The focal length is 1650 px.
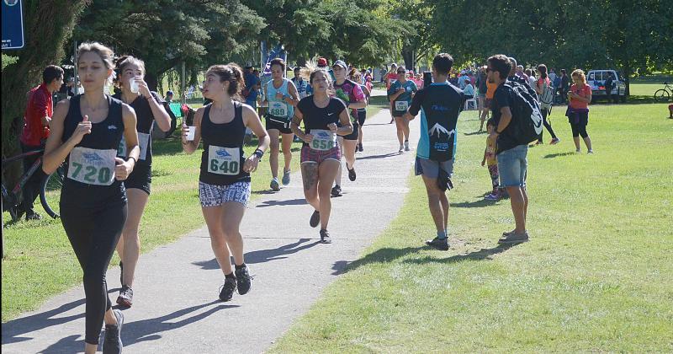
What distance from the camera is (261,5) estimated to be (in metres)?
45.3

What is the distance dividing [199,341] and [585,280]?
166 inches

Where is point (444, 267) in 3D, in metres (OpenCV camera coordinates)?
(0.97, 0.81, 14.74)

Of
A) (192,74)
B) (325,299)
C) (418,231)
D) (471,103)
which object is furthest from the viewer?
(471,103)

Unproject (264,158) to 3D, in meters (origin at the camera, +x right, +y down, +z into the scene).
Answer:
(-1.54, -0.39, 35.33)

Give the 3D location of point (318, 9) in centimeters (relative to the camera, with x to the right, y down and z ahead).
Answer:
(-56, -520, 5139)

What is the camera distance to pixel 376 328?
10.9 metres

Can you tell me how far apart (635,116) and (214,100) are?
51459 mm

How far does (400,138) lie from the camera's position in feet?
122

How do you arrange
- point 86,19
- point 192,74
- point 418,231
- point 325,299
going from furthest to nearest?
point 192,74
point 86,19
point 418,231
point 325,299

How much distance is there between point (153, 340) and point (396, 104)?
26.0 meters

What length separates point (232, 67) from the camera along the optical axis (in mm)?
13055

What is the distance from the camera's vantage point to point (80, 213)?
9.47m

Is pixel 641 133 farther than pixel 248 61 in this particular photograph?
No

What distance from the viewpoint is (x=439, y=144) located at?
53.8 ft

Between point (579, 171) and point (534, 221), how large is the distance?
1036 centimetres

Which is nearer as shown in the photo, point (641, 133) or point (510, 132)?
point (510, 132)

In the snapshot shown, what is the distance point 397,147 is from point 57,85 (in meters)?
21.3

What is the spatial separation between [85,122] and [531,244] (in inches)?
338

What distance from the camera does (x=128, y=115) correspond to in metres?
9.86

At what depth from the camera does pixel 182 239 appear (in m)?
17.7

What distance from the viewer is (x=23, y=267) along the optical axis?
14914 mm

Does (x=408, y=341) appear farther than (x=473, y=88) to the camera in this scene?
No
